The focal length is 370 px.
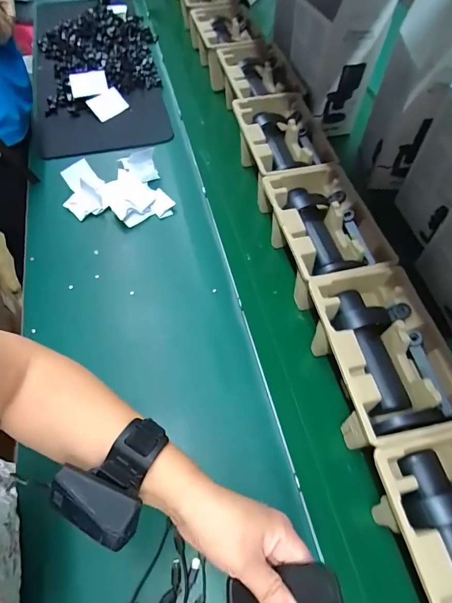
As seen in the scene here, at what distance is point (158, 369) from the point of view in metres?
0.633

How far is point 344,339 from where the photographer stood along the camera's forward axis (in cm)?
46.8

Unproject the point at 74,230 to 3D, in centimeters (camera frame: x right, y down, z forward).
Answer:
(-28.9, -13.5, 69.9)

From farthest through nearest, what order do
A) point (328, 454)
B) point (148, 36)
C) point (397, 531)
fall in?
point (148, 36)
point (328, 454)
point (397, 531)

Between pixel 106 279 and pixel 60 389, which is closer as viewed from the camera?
pixel 60 389

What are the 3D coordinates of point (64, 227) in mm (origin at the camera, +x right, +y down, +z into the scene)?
(-310, -142, 705)

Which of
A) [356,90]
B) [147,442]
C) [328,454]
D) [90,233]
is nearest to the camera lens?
[147,442]

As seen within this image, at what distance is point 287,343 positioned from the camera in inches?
24.52

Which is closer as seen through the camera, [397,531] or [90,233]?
[397,531]

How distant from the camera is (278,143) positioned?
758 mm

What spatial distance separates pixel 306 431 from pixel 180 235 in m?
0.420

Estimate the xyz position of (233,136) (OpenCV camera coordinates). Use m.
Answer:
(0.018, -0.377, 0.845)

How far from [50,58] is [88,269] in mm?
757

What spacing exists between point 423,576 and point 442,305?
1.314 ft

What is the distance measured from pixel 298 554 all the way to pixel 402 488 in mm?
175

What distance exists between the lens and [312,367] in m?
0.586

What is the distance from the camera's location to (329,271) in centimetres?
53.3

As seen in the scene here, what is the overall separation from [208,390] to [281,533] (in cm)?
36.4

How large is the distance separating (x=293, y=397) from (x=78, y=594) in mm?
385

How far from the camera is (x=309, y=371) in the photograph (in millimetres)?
590

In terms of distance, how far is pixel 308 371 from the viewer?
1.941ft

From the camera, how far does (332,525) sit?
52.3 cm

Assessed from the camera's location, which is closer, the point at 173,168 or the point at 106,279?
the point at 106,279
